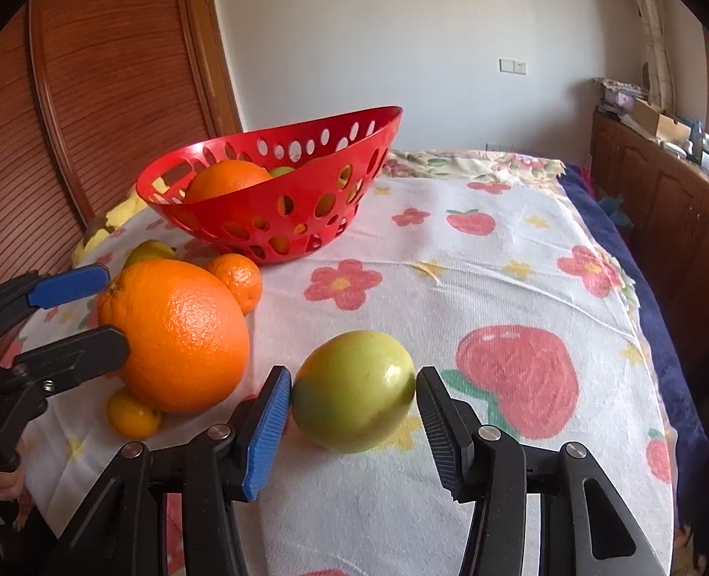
Comparing pixel (160, 263) with pixel (337, 107), the object at greater depth is pixel (337, 107).
Pixel (336, 411) appears at a camera distance of 10.7 cm.
Between pixel (589, 411) and pixel (326, 200), the one lying at greater depth is pixel (326, 200).
From the lens, pixel (423, 487) is about 11.2 cm away.
Straight-line distance, pixel (423, 487) to pixel (204, 145): 38.1 cm.
A string stretched from pixel (160, 263) to pixel (326, 200) would measure 11.7 cm.
Pixel (204, 145) has a depth from the camera of 30.2 cm.
The distance from pixel (336, 411) to pixel (337, 107) is 218.8 cm.
